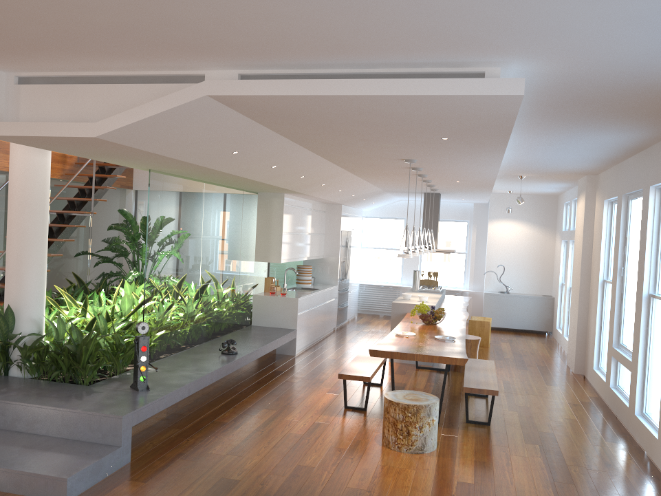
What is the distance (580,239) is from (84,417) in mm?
6727

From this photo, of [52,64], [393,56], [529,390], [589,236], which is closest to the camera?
[393,56]

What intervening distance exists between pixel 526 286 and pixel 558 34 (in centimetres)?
999

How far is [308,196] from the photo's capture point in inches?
354

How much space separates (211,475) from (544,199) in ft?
31.6

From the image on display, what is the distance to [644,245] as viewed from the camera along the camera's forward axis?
570 cm

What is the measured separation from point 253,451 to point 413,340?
2.12 m

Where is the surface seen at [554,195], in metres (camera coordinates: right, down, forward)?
(4.36, -1.03, 11.85)

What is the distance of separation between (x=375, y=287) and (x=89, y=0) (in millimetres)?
11138

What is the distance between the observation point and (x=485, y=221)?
1279cm

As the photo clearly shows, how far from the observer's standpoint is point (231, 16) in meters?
2.76

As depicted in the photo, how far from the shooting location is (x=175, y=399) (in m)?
5.11

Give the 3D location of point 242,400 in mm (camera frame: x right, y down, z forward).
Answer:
(-898, 1551, 6220)

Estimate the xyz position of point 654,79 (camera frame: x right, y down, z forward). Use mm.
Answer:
(1822, -947, 3428)

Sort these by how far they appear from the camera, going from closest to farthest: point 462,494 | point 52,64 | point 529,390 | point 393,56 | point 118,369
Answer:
point 393,56 < point 52,64 < point 462,494 < point 118,369 < point 529,390

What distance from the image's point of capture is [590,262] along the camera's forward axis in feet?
27.1

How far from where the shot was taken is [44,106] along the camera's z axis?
4023 millimetres

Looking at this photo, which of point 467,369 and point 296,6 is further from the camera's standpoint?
point 467,369

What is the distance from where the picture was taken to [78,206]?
7.62 metres

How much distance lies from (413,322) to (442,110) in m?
4.19

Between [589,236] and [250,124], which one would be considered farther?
[589,236]

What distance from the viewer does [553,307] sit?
11668 millimetres

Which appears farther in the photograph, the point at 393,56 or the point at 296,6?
the point at 393,56
